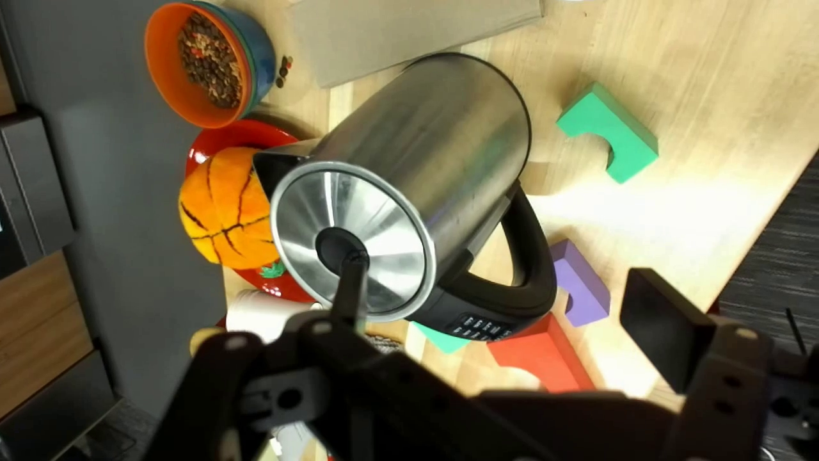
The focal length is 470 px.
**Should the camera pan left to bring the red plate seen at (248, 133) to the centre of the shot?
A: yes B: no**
A

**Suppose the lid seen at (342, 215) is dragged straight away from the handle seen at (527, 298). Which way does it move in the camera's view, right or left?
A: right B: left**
B

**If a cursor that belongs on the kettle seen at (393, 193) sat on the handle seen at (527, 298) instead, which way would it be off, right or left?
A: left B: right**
B

